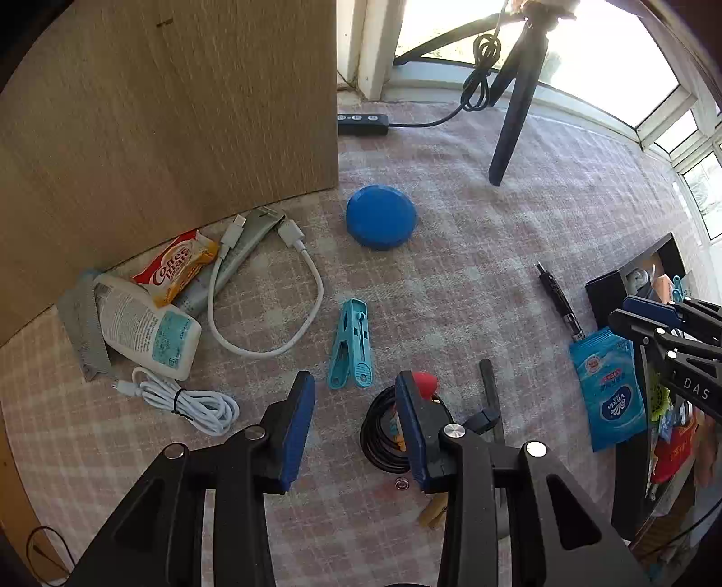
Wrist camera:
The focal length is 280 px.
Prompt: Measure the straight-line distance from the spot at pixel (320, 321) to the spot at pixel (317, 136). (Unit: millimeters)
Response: 120

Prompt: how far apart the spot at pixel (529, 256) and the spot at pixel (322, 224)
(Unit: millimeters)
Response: 176

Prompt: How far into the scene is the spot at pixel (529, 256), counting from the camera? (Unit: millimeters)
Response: 207

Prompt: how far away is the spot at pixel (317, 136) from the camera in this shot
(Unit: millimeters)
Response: 151

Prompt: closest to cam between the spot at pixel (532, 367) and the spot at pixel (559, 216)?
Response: spot at pixel (532, 367)

